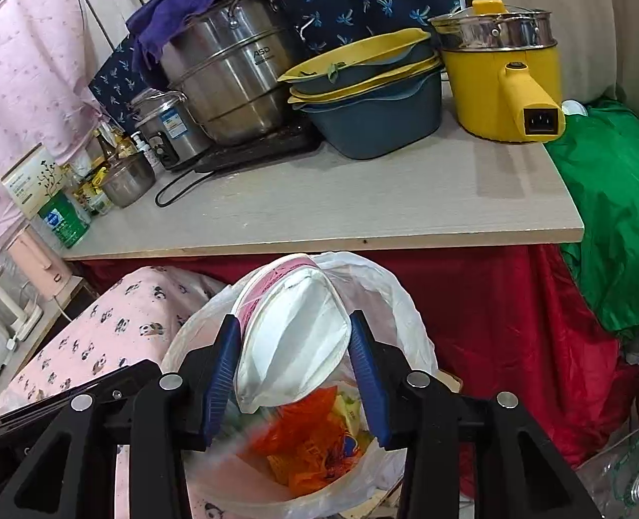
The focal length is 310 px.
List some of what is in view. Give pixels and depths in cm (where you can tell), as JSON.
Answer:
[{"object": "yellow electric pot", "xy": [501, 79], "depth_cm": 24.5}, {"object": "white plastic bag", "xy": [411, 309], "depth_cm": 22.3}, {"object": "grey counter", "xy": [367, 205], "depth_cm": 33.2}, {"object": "green bag", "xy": [626, 210]}]

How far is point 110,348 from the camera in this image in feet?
1.195

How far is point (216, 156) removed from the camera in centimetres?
57.0

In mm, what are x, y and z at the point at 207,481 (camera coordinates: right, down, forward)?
(-81, 174, 183)

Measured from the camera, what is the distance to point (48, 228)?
2.531ft

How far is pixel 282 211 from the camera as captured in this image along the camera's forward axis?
1.285 ft

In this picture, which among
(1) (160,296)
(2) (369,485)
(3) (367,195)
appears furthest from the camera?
(1) (160,296)

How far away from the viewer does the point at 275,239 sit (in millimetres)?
350

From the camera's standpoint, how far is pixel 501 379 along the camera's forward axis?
445mm

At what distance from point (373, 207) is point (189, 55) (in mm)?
410

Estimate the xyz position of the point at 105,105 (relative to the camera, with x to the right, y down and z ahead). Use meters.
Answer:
(-0.942, -0.684, 1.009)

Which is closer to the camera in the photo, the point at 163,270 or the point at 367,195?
the point at 367,195

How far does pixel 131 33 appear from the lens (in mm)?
356

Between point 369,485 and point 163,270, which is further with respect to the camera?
point 163,270

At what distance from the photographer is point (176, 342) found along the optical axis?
295 mm

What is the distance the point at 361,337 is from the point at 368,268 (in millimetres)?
162

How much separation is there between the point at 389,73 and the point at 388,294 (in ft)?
0.810

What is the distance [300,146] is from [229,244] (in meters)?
0.214
